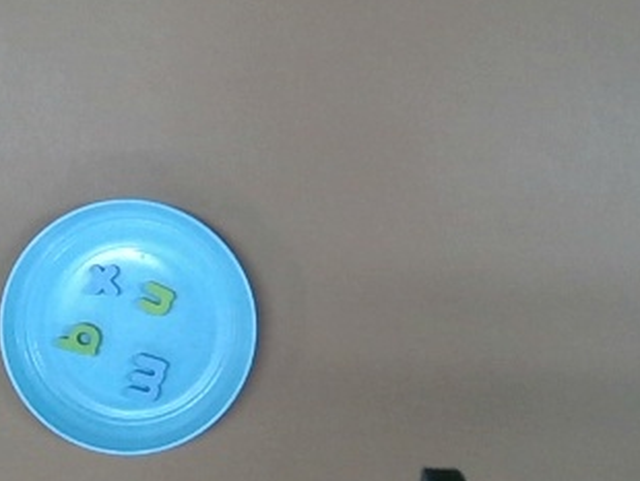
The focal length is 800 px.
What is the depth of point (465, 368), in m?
0.65
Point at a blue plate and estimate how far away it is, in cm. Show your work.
Position in the image: (129, 304)
Edges: (1, 327), (254, 327)
Apparent span = 254 − 1 = 253 px
Real span ≈ 19.8 cm
Depth = focal length × real span / apparent span = 800 × 19.8 / 253 = 62.6 cm
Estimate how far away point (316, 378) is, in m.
0.65
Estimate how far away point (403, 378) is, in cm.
64.9
